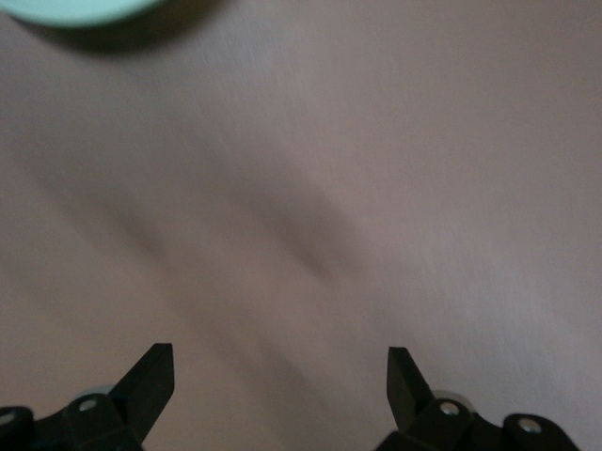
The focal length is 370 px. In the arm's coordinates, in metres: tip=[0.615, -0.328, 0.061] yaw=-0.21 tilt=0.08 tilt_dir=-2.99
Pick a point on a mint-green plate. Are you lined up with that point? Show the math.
Mint-green plate: pixel (53, 13)
Going straight down, the gripper lands at: (296, 315)
Offset right in the picture ≈ -0.127 m
Offset up in the picture ≈ 0.176 m
Picture right, in the arm's axes = (cos(yaw), sin(yaw)) = (cos(-0.21), sin(-0.21)) = (0.978, -0.208)
Picture up, in the arm's axes = (-sin(yaw), cos(yaw)) = (0.208, 0.978)
Move = offset right · picture right + offset up · picture up = -0.127 · (0.978, -0.208) + 0.176 · (0.208, 0.978) = (-0.088, 0.199) m
Goal = tip + move = (0.615, -0.328) + (-0.088, 0.199) = (0.527, -0.129) m
Length of the move = √((-0.088)² + 0.199²) = 0.218 m
Lined up (within 0.02 m)? 0.218 ≥ 0.02, so no
